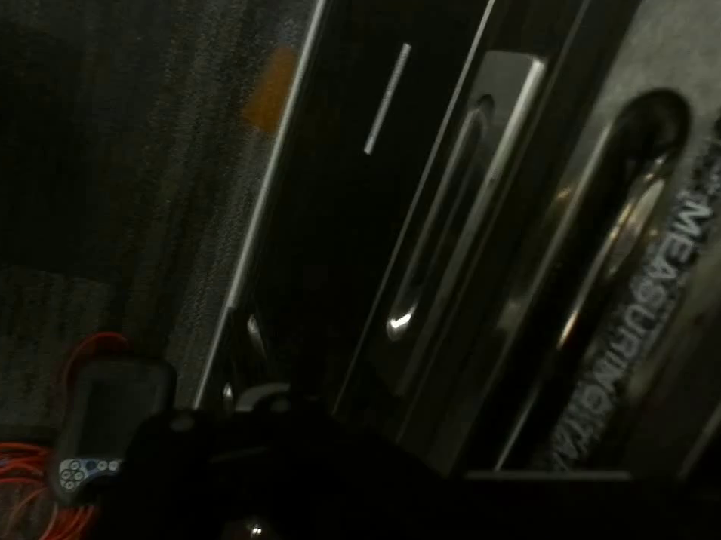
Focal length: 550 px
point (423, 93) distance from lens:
398mm
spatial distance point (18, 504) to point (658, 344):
1191mm
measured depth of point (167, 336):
1000mm
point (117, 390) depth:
986mm
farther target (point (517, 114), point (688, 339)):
Point (517, 114)
